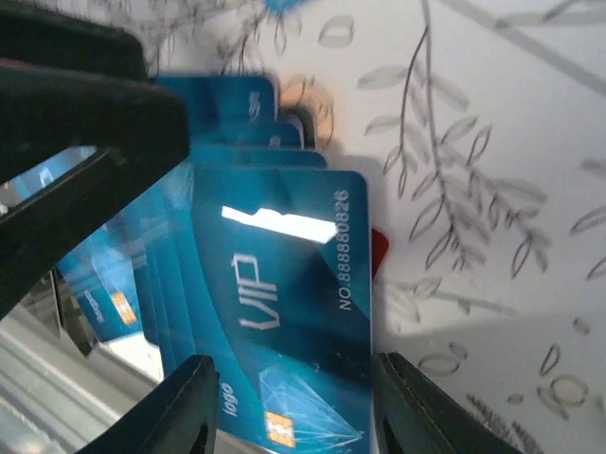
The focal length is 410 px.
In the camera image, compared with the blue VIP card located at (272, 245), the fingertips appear lower.
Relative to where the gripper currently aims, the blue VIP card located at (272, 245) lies 0.007 metres to the left and 0.028 metres up.
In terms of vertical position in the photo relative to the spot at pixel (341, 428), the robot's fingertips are further up.
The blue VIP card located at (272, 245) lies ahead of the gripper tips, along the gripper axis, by 0.012 metres.
